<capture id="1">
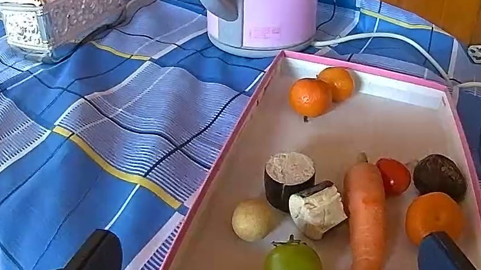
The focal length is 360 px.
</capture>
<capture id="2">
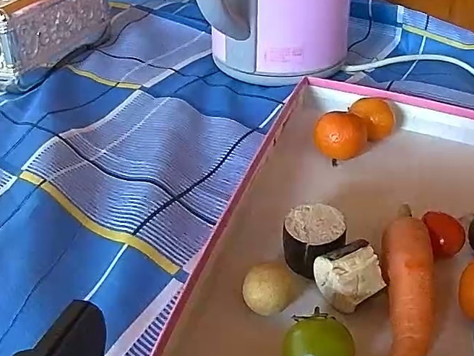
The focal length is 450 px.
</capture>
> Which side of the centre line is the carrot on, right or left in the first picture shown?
right
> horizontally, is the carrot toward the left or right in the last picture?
right
